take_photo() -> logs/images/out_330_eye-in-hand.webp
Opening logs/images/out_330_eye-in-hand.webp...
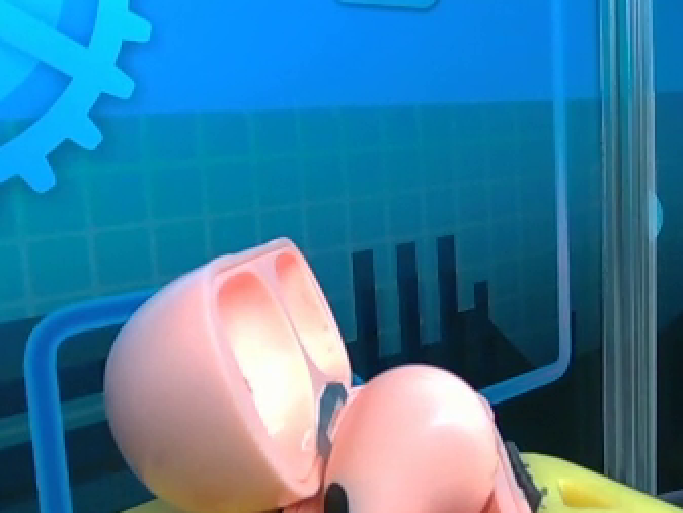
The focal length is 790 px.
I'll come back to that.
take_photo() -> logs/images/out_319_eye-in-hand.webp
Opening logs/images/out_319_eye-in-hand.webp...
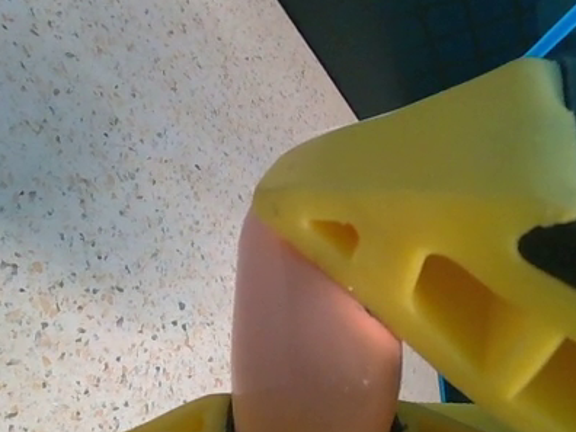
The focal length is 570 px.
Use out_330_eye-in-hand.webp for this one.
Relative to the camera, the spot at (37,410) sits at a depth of 465 mm.
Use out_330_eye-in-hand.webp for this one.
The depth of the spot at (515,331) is 703 mm.
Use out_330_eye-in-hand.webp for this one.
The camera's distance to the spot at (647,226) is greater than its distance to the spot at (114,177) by 263 mm.
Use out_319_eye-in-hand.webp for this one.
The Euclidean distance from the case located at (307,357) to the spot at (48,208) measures 144 mm.
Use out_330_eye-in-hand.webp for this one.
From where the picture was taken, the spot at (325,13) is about 554 mm away.
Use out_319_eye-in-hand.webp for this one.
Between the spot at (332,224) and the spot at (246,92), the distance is 287 mm.
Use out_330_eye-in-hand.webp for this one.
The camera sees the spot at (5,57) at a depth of 436 mm.
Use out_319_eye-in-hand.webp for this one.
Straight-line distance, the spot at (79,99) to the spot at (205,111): 90 mm.
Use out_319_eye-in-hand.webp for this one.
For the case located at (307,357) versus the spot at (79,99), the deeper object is the spot at (79,99).
